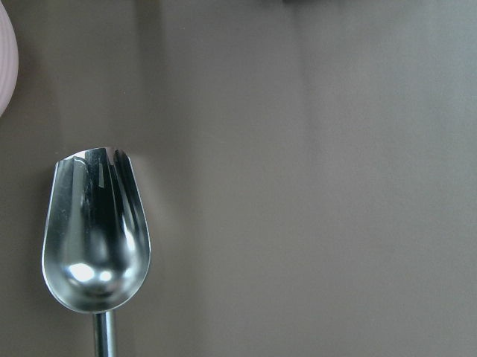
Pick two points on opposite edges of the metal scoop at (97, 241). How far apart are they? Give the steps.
Real size ~ 14.7 cm
Edge pixels: (89, 312), (109, 147)
Size in the image = sqrt((109 - 89)**2 + (312 - 147)**2) = 166 px
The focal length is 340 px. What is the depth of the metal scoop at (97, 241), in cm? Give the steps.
Depth = focal length * real size / size in the image = 340 * 14.7 / 166 = 30.1 cm
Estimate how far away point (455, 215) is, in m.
0.328
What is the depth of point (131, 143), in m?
0.332
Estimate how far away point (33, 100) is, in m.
0.332
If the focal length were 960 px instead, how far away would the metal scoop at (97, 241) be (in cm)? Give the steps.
Depth = focal length * real size / size in the image = 960 * 14.7 / 166 = 85.0 cm
